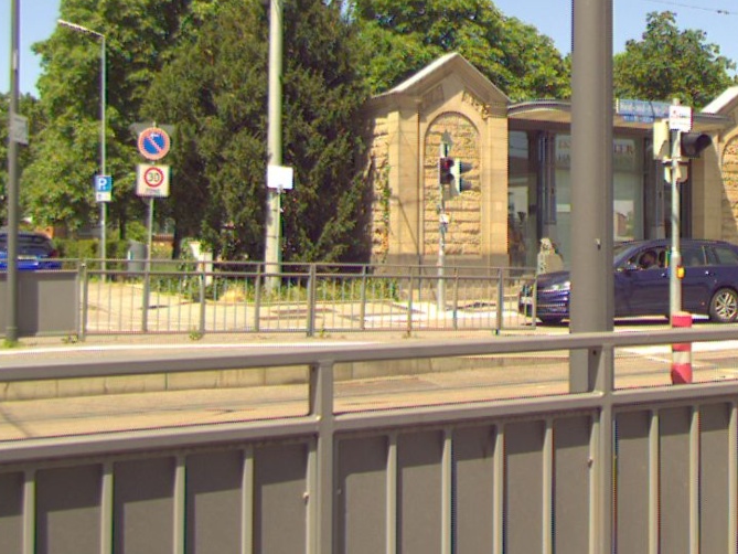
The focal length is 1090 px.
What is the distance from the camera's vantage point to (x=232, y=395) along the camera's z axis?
10.2 m

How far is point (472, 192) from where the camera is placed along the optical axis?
980 inches

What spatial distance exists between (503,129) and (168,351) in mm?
20687

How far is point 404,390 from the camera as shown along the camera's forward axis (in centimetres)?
1022

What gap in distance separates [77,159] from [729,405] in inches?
1233

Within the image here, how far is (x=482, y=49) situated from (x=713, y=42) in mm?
9212

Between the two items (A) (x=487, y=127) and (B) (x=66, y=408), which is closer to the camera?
(B) (x=66, y=408)

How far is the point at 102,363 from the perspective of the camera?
1045 centimetres

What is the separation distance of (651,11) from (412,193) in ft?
66.9

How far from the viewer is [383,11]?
47.3 meters

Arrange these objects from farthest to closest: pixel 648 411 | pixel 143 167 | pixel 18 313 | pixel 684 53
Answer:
pixel 684 53
pixel 143 167
pixel 18 313
pixel 648 411

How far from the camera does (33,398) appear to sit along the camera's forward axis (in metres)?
9.73

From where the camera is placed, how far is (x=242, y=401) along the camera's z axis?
967cm

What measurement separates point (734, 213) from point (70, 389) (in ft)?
73.3

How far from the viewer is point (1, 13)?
1237 centimetres

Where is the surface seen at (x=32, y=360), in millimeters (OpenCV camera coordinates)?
(-3011, 709, 10184)

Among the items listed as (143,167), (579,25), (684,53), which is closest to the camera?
(579,25)

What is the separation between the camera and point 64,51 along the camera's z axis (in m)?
38.5

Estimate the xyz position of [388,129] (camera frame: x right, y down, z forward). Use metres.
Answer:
(0.45, -3.13, 23.96)

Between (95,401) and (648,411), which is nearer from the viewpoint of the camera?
(648,411)

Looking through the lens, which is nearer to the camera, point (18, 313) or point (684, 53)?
point (18, 313)

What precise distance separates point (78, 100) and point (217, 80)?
15.3 meters

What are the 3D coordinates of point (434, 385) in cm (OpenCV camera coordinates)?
(66, 103, 1082)
